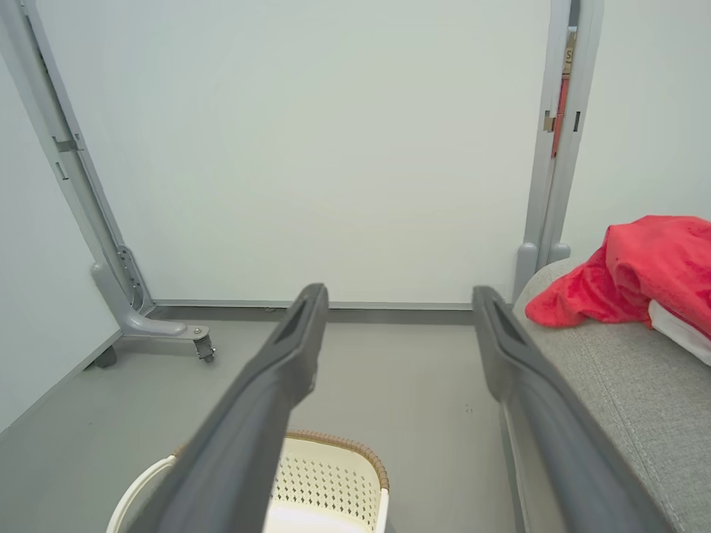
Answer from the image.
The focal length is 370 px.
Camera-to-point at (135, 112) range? It's 77.5 centimeters away.
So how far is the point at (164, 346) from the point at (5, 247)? ~41.0 centimeters
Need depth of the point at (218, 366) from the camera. 87.0 centimeters, roughly.
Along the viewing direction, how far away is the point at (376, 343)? Roughly 87.2 centimeters.
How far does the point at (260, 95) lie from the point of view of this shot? Its depth is about 71.3 centimeters.
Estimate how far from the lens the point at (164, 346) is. 96.5 centimeters.
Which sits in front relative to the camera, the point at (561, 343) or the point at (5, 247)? That would be the point at (561, 343).
